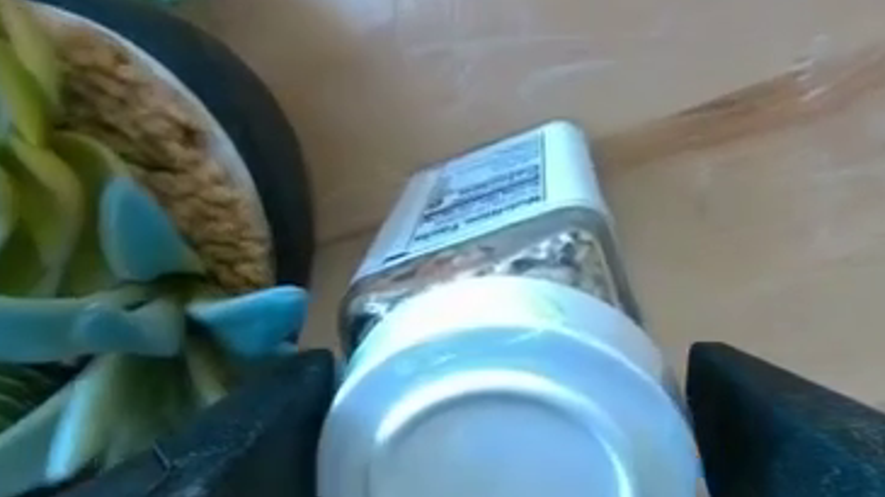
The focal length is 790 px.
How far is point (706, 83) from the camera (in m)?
0.174
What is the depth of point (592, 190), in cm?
12.5
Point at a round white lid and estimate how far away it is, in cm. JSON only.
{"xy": [507, 461], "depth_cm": 8.5}
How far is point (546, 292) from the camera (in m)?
0.091
